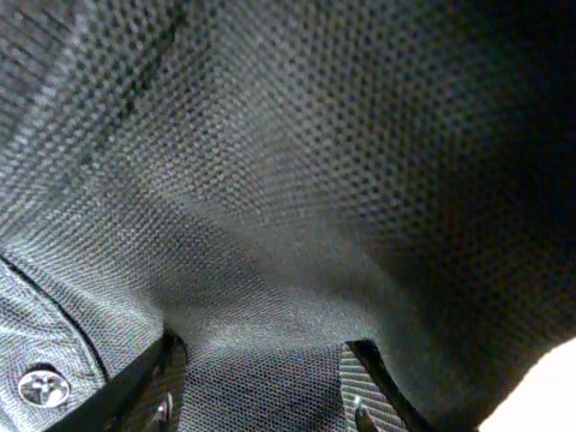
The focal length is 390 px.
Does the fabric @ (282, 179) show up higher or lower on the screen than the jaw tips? Higher.
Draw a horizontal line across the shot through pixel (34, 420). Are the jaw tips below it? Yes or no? No.
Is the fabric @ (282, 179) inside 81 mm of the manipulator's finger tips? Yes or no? Yes.
